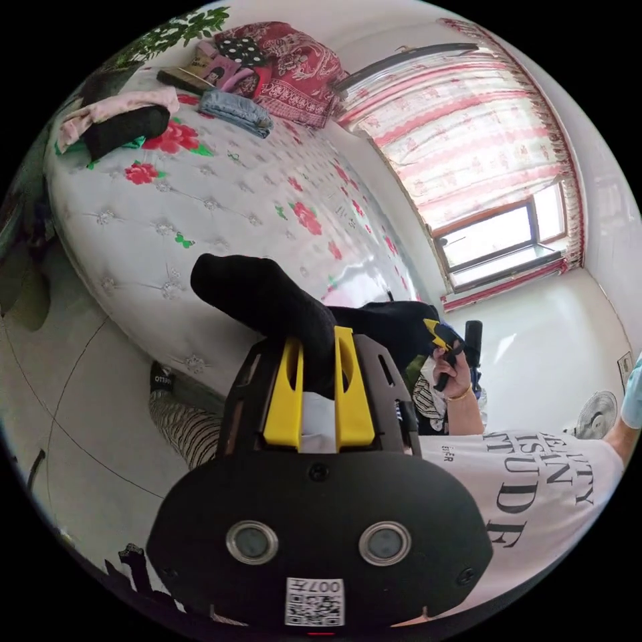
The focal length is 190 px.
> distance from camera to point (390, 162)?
I'd say 48.6 inches.
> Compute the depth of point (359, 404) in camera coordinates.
Approximately 2.8 inches.
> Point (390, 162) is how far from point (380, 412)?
Roughly 77.9 inches in a straight line.
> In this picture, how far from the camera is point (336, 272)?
Looks like 24.3 inches.
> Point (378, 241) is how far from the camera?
I'd say 48.4 inches.
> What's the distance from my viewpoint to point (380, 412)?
I'd say 2.7 inches.
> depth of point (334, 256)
Depth: 25.3 inches.
